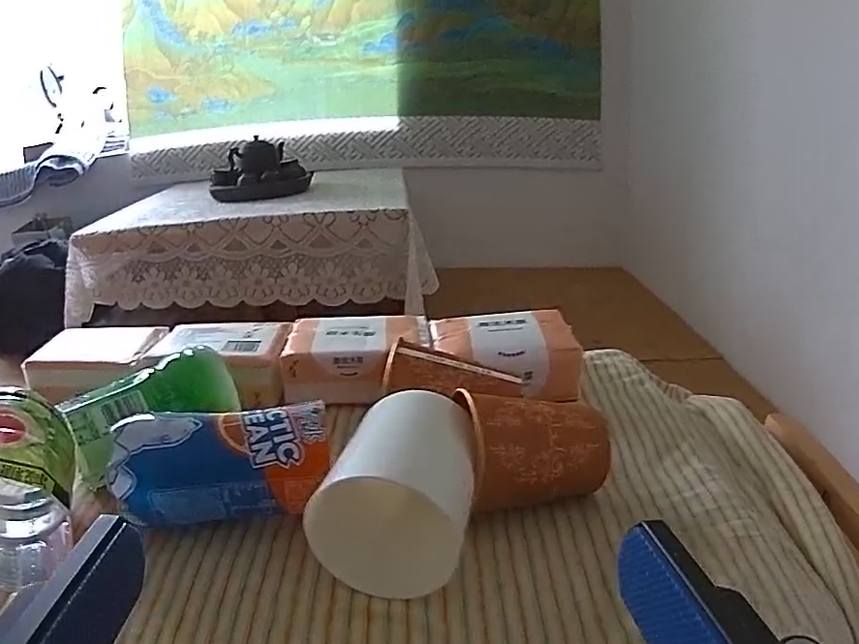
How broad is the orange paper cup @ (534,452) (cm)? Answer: 5.9 centimetres
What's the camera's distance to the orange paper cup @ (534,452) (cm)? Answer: 30.7 centimetres
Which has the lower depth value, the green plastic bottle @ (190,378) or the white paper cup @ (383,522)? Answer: the white paper cup
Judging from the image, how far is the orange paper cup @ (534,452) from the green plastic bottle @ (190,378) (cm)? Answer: 22.5 centimetres
